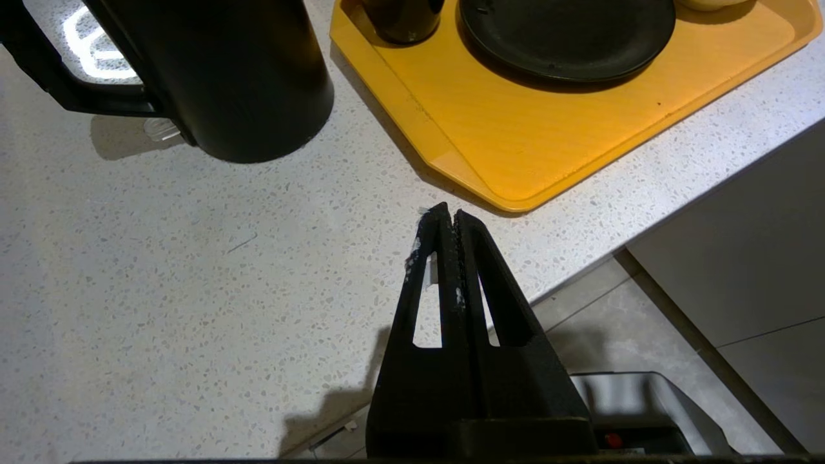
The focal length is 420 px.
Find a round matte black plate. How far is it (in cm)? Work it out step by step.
Position in the image: (577, 40)
Opposite edges: (472, 40), (668, 40)
Size in the image = 668 - 472 = 196 px
Actual size: about 17.9 cm
Distance from the camera = focal length * actual size / size in the image = 420 * 17.9 / 196 = 38.4 cm
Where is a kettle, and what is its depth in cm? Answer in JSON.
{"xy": [224, 57], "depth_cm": 26.8}
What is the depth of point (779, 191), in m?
0.681
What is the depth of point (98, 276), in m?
0.313
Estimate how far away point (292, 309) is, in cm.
29.8
